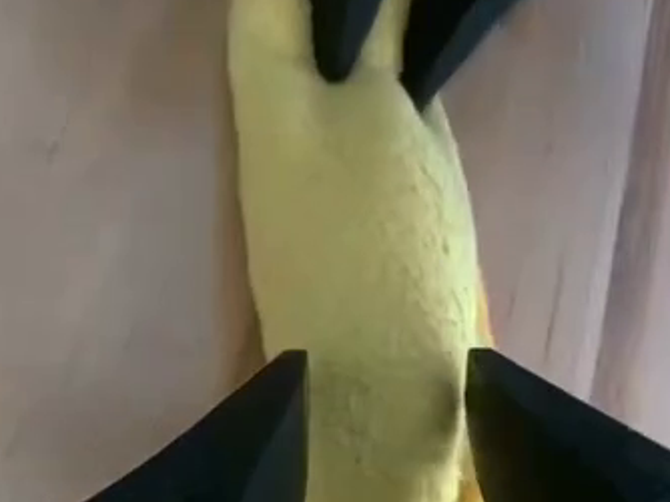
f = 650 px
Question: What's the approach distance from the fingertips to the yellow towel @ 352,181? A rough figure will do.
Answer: About 3 centimeters

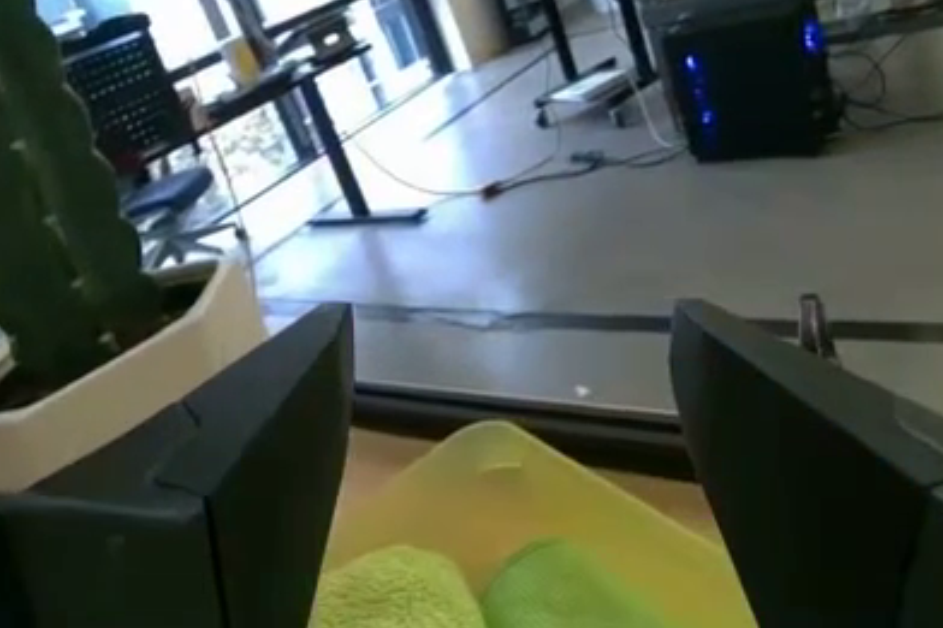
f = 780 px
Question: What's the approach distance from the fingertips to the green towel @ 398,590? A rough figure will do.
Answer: About 9 centimeters

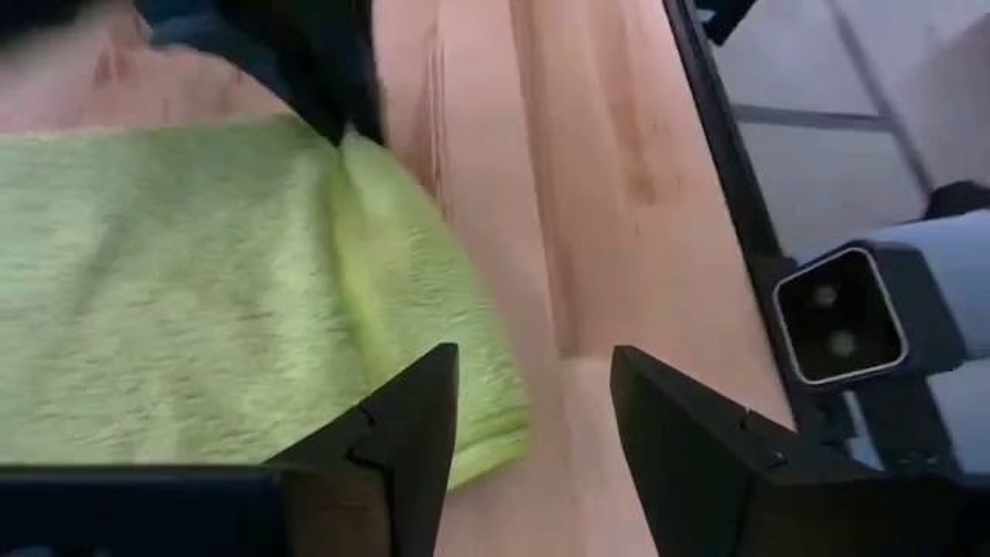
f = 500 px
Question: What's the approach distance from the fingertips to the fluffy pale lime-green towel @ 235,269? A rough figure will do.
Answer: About 7 centimeters

